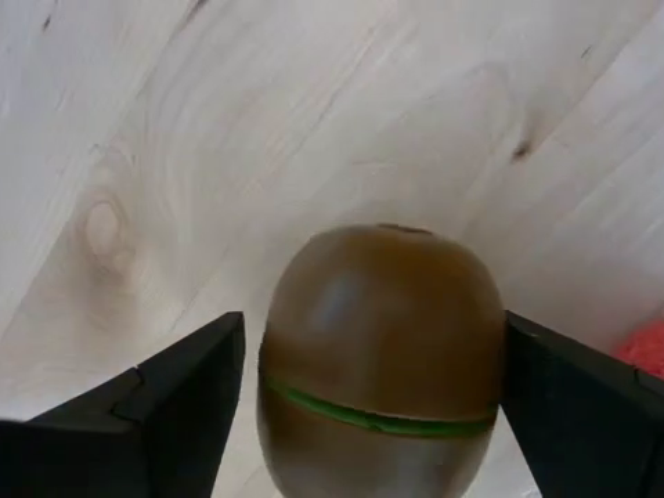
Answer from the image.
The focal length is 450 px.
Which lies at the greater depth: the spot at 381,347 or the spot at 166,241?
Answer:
the spot at 166,241
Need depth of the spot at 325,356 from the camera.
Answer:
~83mm
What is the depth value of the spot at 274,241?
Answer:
~122mm
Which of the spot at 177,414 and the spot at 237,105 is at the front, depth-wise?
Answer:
the spot at 177,414
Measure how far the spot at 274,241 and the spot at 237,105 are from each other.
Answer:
~37mm
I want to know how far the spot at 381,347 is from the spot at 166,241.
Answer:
~76mm
